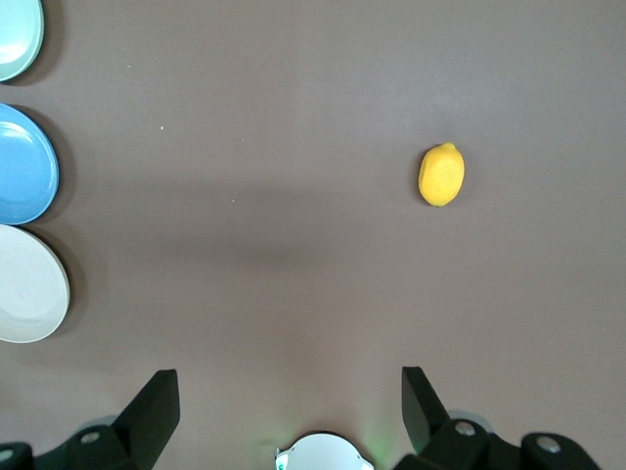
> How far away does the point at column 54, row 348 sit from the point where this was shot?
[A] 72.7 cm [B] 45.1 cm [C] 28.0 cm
A
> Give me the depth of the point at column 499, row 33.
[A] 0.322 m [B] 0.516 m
B
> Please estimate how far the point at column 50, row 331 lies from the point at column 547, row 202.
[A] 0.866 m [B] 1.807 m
A
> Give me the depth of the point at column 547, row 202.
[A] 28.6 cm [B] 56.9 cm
B
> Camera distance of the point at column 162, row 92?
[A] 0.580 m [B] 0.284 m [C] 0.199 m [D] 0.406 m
A
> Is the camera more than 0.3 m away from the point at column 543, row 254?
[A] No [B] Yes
B
